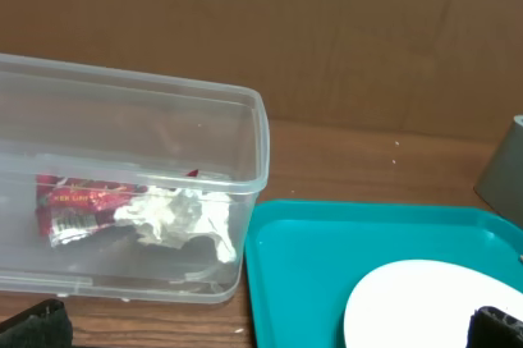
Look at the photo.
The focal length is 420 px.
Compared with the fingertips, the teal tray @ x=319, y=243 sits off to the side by 0.04 m to the right.
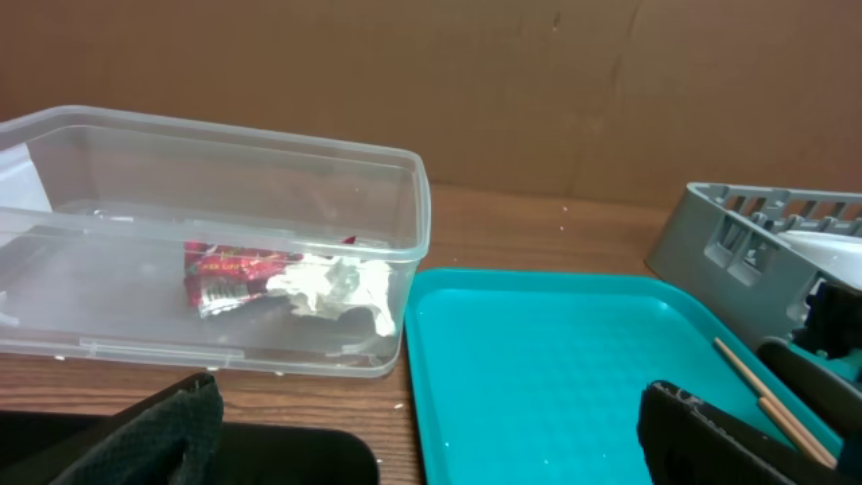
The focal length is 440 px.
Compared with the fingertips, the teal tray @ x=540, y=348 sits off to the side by 0.09 m to the right.
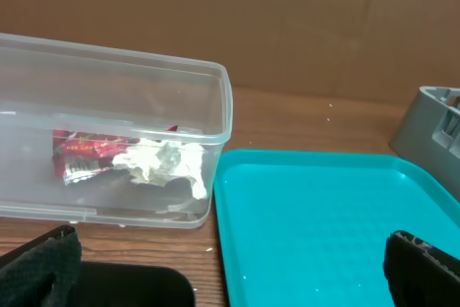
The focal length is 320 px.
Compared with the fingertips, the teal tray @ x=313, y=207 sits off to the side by 0.09 m to the right.
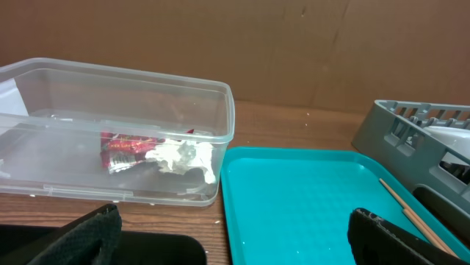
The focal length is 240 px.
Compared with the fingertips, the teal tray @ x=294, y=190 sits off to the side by 0.09 m to the right.
